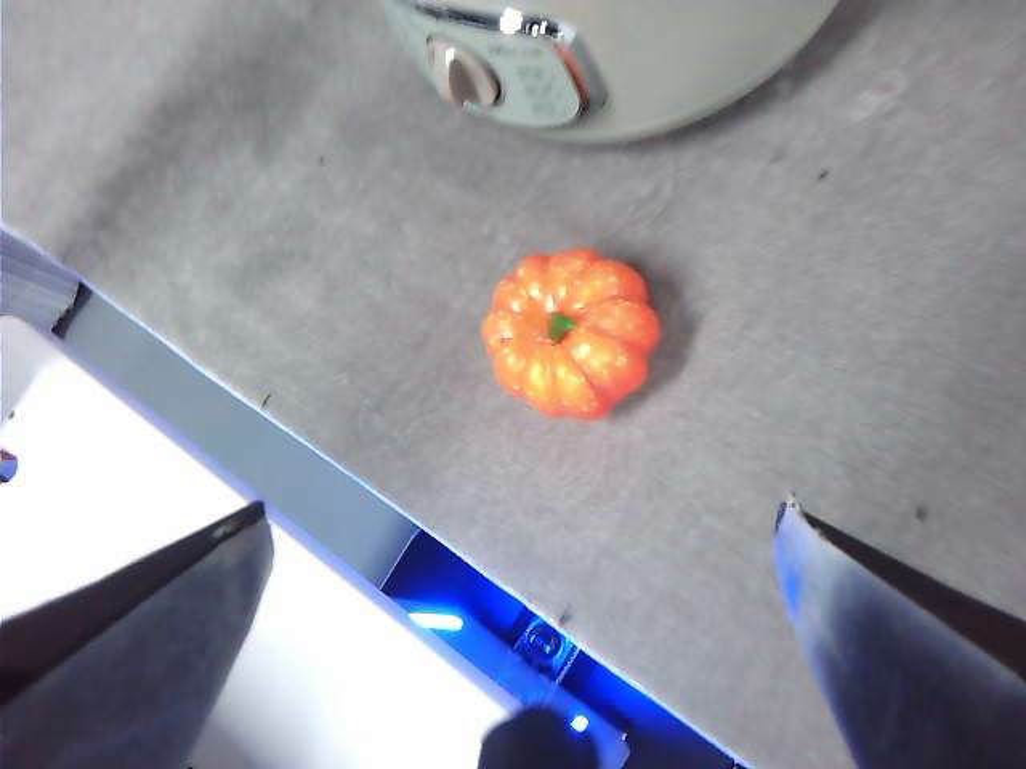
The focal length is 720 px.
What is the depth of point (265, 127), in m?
0.48
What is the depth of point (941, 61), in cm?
35.0
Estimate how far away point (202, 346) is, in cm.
45.4
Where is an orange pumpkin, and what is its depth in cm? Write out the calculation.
Location: (571, 324)
Edges: (542, 410), (599, 256)
Size in pixels = sqrt((599 - 542)**2 + (410 - 256)**2) = 164 px
Real size ~ 7.6 cm
Distance = focal length * real size / size in pixels = 720 * 7.6 / 164 = 33.4 cm
